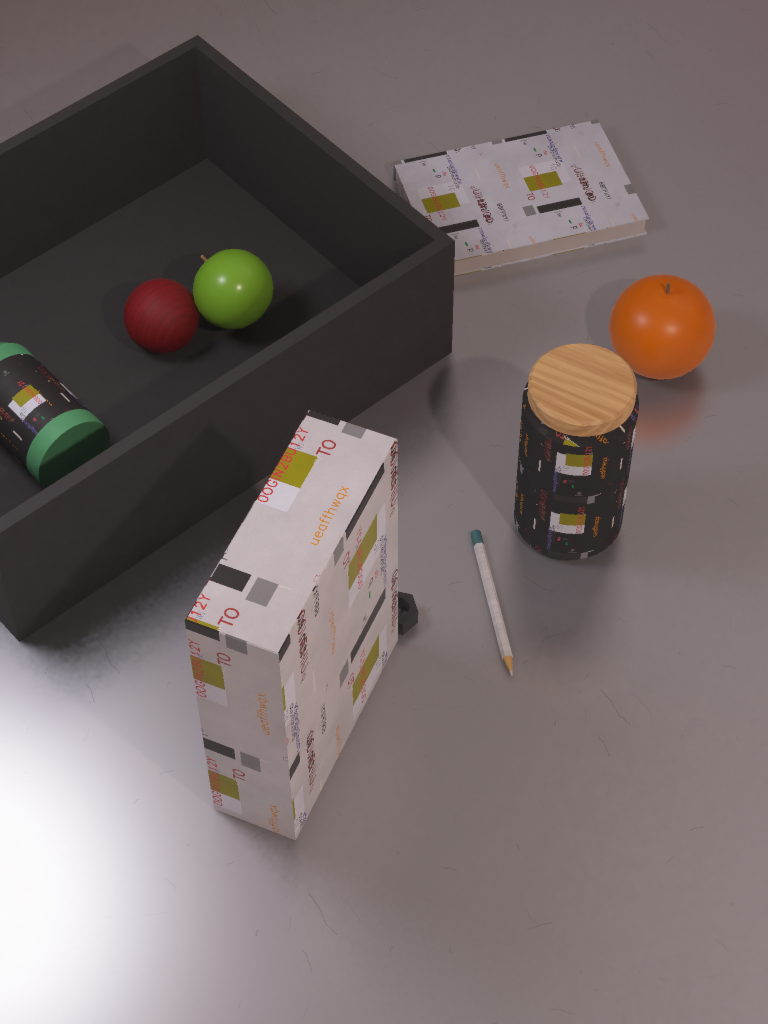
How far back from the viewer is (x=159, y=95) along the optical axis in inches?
61.87

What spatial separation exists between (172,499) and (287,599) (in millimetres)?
287

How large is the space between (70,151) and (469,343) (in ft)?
1.12

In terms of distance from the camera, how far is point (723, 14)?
1.77 meters

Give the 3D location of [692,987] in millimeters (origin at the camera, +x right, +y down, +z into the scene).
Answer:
(188, 289, 1222)

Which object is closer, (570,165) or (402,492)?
(402,492)

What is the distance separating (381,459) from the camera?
119.0cm

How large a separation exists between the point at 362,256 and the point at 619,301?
0.661 feet

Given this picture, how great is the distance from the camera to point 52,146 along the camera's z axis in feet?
5.00

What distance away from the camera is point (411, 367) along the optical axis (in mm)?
1505

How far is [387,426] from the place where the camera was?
148.9cm

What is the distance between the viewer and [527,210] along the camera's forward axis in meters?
1.60

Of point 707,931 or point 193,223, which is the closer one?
point 707,931

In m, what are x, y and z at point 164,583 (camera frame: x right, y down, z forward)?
(-0.154, 0.050, 1.405)

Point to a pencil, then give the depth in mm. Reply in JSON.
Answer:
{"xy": [492, 599], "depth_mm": 1386}

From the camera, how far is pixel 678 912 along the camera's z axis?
4.106 feet

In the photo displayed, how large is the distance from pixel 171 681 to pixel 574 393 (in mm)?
333

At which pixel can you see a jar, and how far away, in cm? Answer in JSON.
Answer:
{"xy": [575, 450], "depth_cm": 131.0}

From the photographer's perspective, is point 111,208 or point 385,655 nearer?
point 385,655
